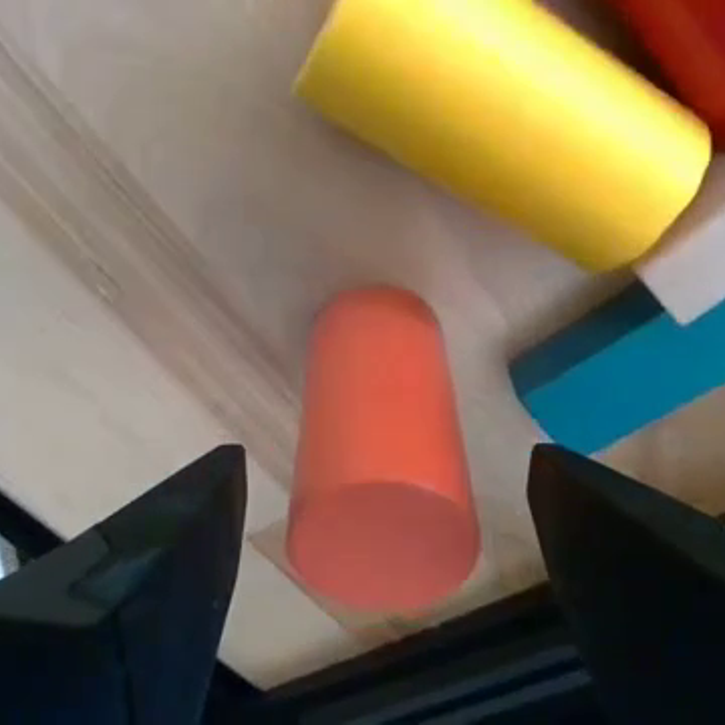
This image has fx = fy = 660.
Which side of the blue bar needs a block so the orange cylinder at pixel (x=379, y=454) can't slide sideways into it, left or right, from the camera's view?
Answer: left
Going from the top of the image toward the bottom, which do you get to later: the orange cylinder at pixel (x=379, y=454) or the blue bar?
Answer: the orange cylinder
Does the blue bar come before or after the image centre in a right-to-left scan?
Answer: before
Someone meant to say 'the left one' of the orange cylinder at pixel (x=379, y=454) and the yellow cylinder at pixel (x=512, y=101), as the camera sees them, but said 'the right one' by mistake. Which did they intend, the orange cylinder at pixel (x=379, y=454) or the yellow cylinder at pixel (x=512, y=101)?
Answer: the orange cylinder
